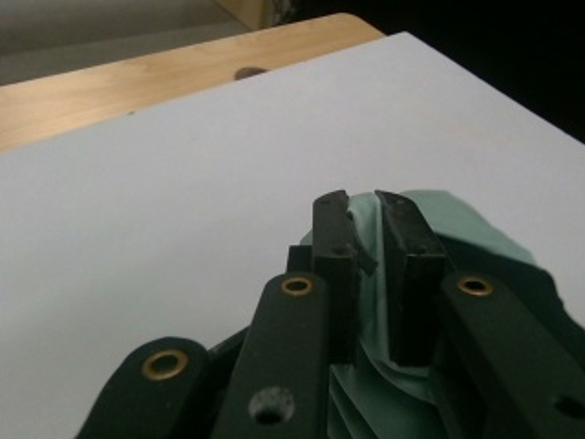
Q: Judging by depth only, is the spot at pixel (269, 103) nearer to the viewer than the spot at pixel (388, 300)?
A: nope
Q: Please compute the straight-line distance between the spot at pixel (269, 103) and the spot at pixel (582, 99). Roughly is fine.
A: Roughly 0.67 meters in a straight line.
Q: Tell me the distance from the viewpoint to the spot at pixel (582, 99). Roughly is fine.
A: The depth is 0.71 meters.
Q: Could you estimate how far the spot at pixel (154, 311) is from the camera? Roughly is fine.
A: Approximately 0.23 meters.
